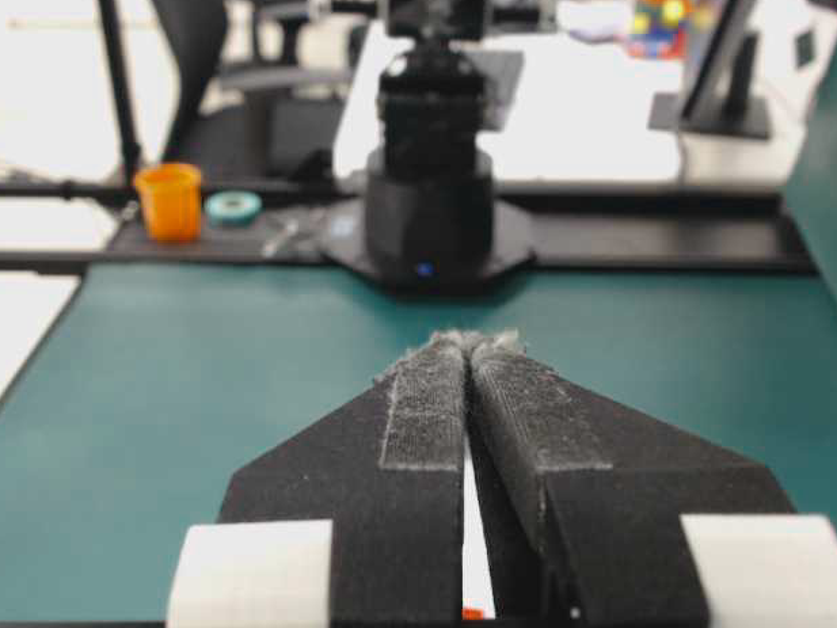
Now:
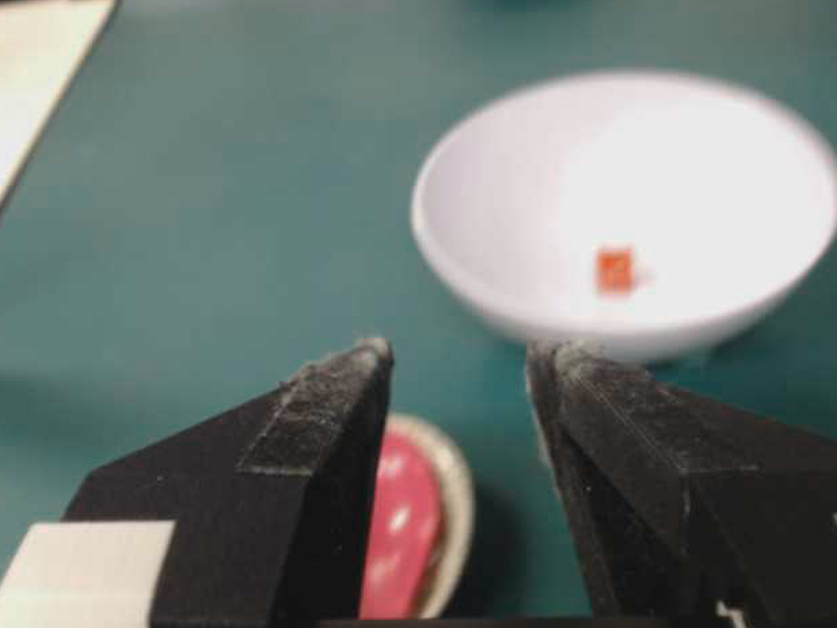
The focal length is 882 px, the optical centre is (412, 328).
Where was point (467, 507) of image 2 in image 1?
out of view
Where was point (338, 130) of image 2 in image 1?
[253, 444]
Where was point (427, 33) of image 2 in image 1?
[339, 359]
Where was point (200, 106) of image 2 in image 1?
[134, 402]
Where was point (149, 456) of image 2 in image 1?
on the gripper
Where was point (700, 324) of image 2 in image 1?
out of view
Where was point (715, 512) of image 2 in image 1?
on the gripper
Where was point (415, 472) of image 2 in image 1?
out of view
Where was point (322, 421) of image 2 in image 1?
on the gripper
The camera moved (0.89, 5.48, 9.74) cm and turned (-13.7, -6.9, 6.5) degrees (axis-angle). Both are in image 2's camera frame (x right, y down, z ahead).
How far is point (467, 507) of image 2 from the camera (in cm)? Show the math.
Match in image 1: out of view, so can't triangulate
Depth: about 27.9 cm
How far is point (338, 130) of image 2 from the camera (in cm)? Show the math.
Match in image 1: (253, 444)
Lens distortion: small
With the camera's turn undone = (253, 444) rotated by (13.7, 6.9, -6.5) degrees = (364, 243)
Parallax in y = 243 - 130 = 113 px
Pixels from centre = 243 - 328 = -85 px
Depth = (focal length * move down - pixels from centre * move ahead) / parallax = (882 * 5.48 - (-85) * 9.74) / 113 = (4833.36 - (-827.9)) / 113 = 5661.26 / 113 = 50.1 cm
